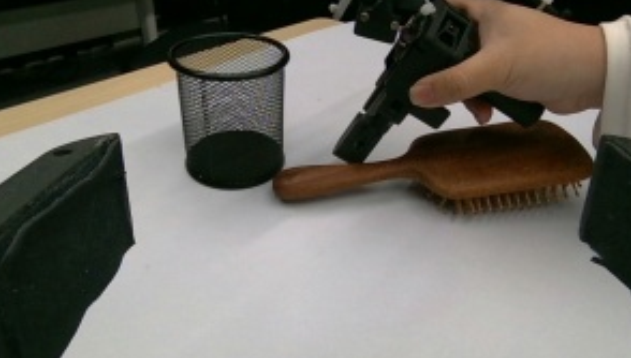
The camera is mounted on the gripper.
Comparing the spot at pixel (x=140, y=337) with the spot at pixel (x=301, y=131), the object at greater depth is the spot at pixel (x=301, y=131).
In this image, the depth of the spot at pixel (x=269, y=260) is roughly 31 centimetres.
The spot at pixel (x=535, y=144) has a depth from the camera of 36 centimetres.
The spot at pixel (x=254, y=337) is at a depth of 27 centimetres.
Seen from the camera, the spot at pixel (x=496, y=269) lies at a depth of 31 centimetres.
